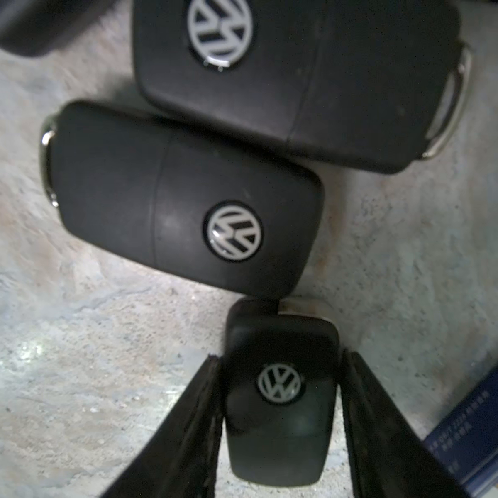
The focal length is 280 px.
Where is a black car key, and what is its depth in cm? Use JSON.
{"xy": [207, 210], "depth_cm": 7.0}
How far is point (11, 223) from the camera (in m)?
0.088
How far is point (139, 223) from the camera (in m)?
0.071
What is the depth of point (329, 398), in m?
0.082
